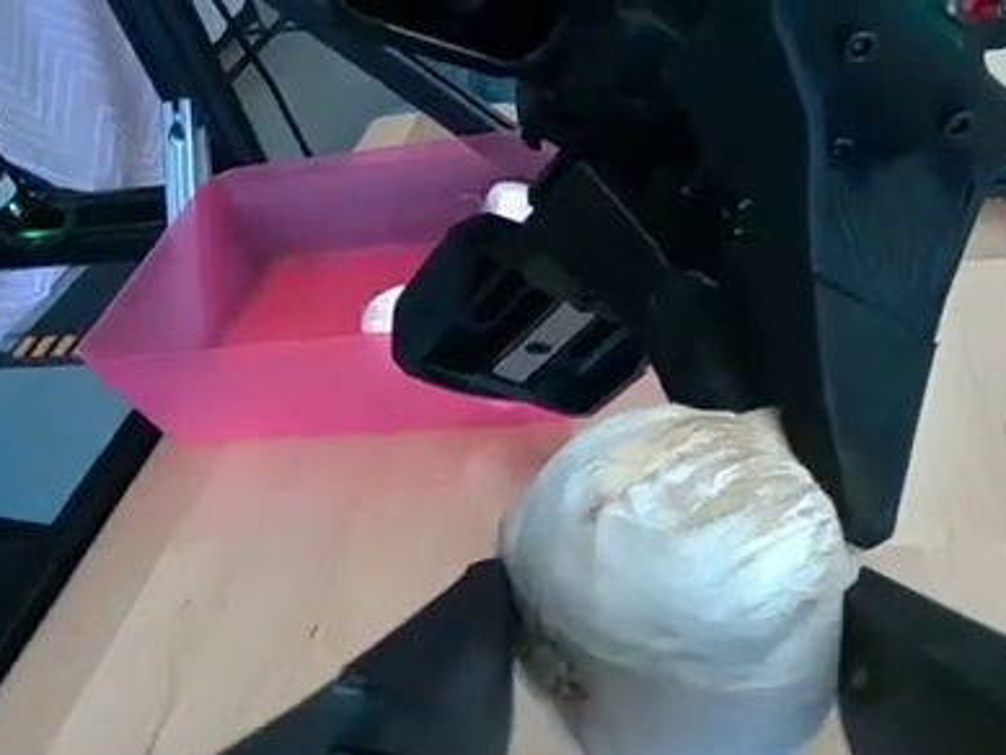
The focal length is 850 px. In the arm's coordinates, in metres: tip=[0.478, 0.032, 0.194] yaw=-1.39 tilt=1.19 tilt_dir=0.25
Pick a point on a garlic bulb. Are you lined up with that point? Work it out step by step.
Garlic bulb: at (673, 552)
Going straight down, the gripper lands at: (669, 605)
Error right in the picture ≈ 0.002 m
Error up in the picture ≈ -0.002 m
Picture right, in the arm's axes = (cos(yaw), sin(yaw)) = (cos(-1.39), sin(-1.39)) = (0.180, -0.984)
Picture up, in the arm's axes = (-sin(yaw), cos(yaw)) = (0.984, 0.180)
Move = error right × picture right + error up × picture up = 0.002 × (0.180, -0.984) + (-0.002) × (0.984, 0.180) = (-0.002, -0.002) m
New position = tip + move = (0.478, 0.032) + (-0.002, -0.002) = (0.476, 0.030) m
Length of the move = √((-0.002)² + (-0.002)²) = 0.003 m
Lined up (within 0.02 m)? 0.003 < 0.02, so yes
